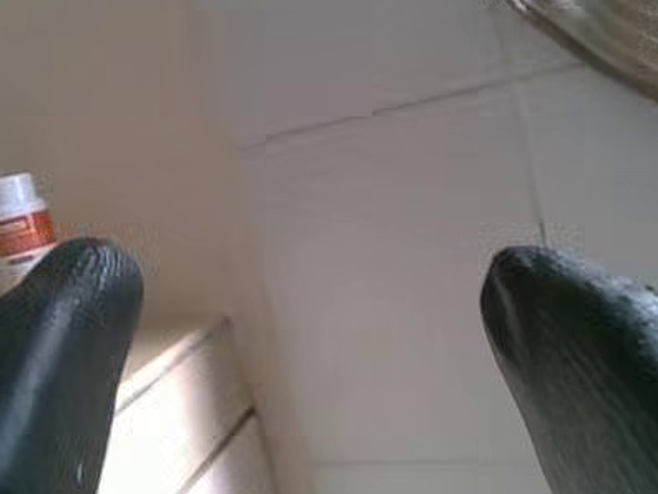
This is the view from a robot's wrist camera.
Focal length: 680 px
(1) Please verify whether the lens is less than 90 centimeters from the spot at (235, 202).
Solution: yes
(2) In the actual world, the spot at (318, 160) is how far from the spot at (574, 400) (centimetres)? Digits only.
Solution: 42.7
(3) distance camera the spot at (318, 160)
In centimetres, please. Digits only.
Solution: 49.9
(4) From where the camera sits, does the spot at (544, 358) lie nearer than the spot at (577, 243)?
Solution: yes
(5) Figure out whether the spot at (574, 400) or the spot at (472, 20) is nearer the camera.
Solution: spot at (574, 400)
(6) Between the spot at (82, 483) and the spot at (472, 20), how far is it (centimetres)? Digits only.
Solution: 42.4
(7) In this picture, how far from the camera is the spot at (82, 483) (centimetres)? Digits only.
Solution: 7.6
